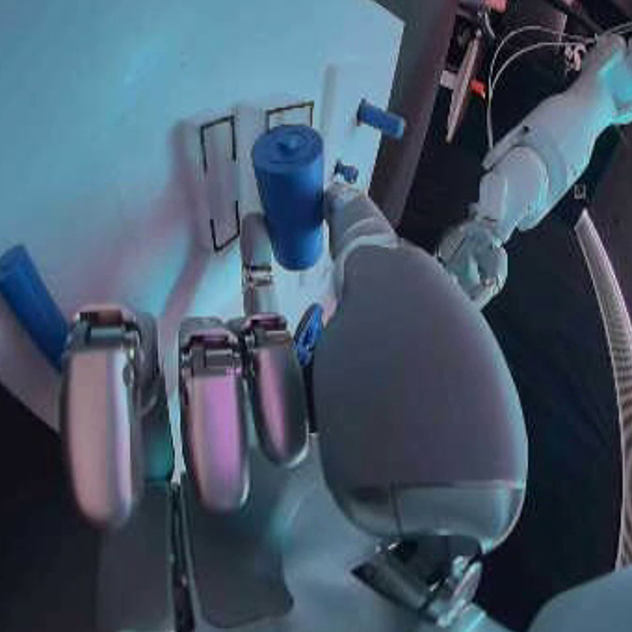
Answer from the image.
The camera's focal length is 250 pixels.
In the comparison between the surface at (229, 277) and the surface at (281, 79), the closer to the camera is the surface at (281, 79).
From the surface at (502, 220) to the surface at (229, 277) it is 34.8 centimeters.
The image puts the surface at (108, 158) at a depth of 6.5 centimeters.
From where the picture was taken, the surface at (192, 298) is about 13.8 centimeters away.
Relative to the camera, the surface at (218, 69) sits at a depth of 8.5 centimeters.
